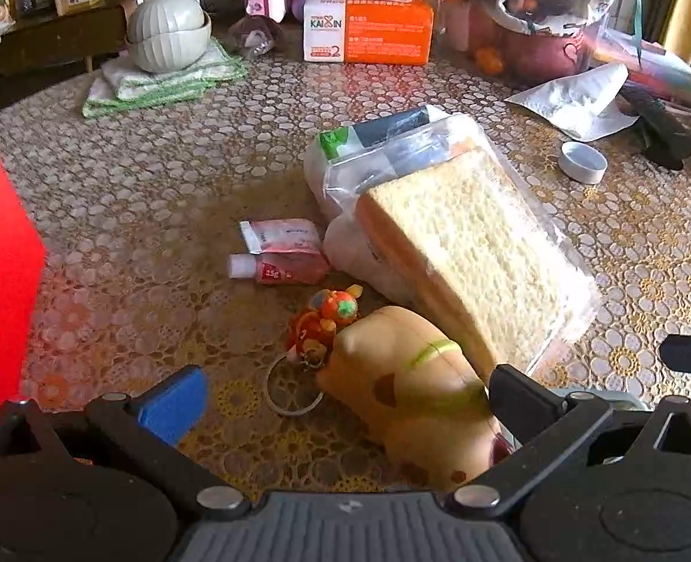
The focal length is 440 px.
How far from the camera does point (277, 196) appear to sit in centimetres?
27.4

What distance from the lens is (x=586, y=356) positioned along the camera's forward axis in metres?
0.198

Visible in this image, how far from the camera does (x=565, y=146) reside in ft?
1.002

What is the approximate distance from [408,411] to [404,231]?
75 mm

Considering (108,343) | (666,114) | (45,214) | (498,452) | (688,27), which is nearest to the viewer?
(498,452)

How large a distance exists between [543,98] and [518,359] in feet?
0.997

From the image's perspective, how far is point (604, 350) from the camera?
0.200 metres

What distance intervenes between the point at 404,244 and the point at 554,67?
34.1cm

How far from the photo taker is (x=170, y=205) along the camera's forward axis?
26.8cm

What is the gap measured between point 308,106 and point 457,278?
0.795 ft

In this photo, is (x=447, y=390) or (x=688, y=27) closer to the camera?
(x=447, y=390)

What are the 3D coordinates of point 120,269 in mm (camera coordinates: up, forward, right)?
(6, 231, -130)

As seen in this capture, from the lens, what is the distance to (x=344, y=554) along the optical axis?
50 mm

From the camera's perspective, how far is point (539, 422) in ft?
0.320

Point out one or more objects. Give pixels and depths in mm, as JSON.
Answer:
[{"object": "small pink tube", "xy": [277, 266], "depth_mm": 214}, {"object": "orange tissue box", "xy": [371, 32], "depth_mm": 386}, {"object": "orange plush keychain", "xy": [325, 318], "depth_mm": 179}, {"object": "yellow squishy animal toy", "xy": [412, 394], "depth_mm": 140}]

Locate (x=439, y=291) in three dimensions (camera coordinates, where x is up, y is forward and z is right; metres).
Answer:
(-0.005, 0.178, 0.039)

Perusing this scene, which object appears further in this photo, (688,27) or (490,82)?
(688,27)

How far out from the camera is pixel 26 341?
0.193 m
